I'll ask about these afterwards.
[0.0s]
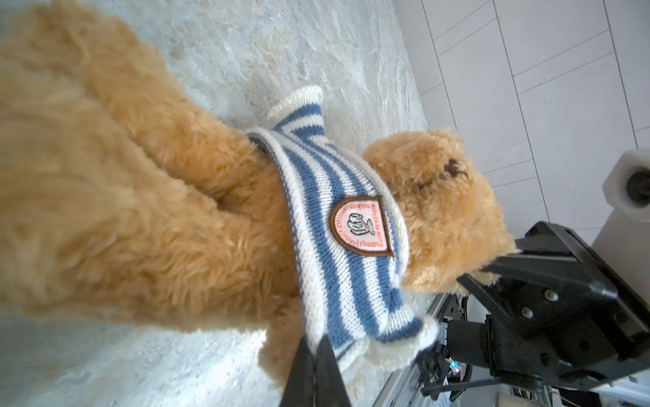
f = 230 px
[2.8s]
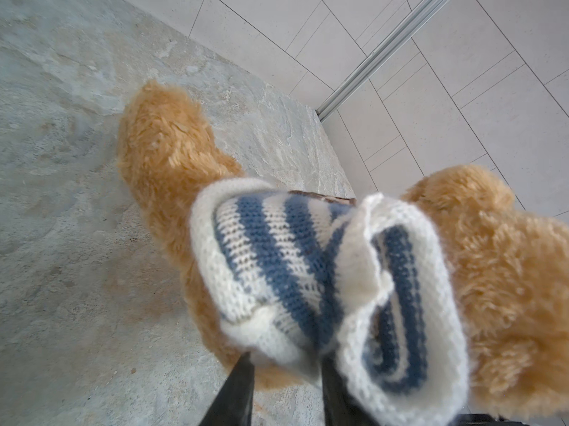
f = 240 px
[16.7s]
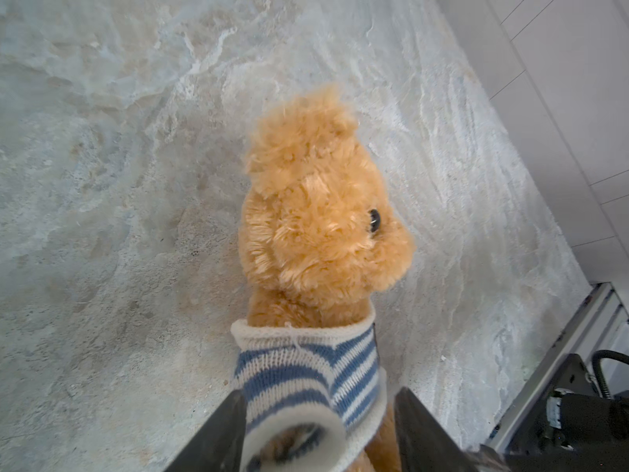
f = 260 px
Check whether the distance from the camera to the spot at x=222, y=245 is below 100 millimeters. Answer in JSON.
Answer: {"result": false}
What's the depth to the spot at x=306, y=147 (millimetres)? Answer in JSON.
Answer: {"result_mm": 140}
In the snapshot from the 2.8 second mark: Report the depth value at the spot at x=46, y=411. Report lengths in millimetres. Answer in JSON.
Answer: {"result_mm": 147}
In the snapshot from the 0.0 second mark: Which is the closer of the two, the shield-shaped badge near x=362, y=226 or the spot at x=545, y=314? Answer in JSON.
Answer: {"result": "shield-shaped badge near x=362, y=226"}
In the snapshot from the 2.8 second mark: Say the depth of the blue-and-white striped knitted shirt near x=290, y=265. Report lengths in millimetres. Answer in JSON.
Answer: {"result_mm": 78}
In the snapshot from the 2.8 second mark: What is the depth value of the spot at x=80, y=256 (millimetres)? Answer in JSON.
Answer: {"result_mm": 200}
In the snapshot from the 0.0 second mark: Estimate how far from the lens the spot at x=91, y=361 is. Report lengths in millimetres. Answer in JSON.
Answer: {"result_mm": 126}
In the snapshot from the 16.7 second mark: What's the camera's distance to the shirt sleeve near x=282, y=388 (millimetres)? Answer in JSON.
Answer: {"result_mm": 120}
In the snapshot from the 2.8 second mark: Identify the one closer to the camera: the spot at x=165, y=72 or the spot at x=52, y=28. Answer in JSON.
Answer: {"result": "spot at x=52, y=28"}
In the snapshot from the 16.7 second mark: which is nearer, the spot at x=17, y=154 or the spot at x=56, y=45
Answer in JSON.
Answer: {"result": "spot at x=17, y=154"}
